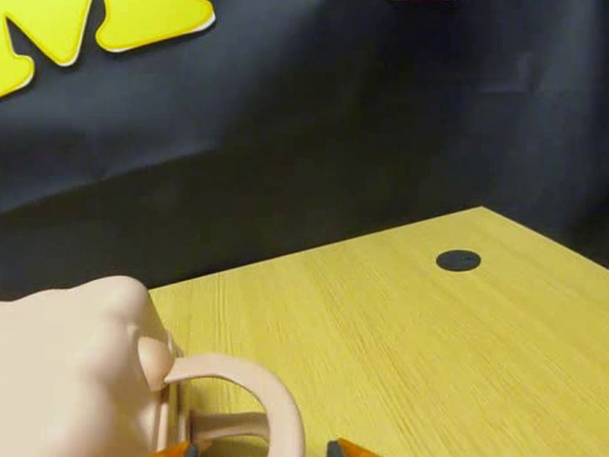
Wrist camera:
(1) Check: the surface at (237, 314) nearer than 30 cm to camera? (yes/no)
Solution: no
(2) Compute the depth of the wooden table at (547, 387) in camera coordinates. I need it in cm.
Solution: approx. 22.9 cm
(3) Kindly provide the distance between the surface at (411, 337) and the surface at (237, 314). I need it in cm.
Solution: approx. 17.7 cm
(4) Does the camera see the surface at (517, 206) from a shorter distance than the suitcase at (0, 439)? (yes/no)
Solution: no
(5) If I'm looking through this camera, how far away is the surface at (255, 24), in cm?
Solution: approx. 42.2 cm
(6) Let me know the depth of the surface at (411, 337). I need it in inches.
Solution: approx. 12.4 in
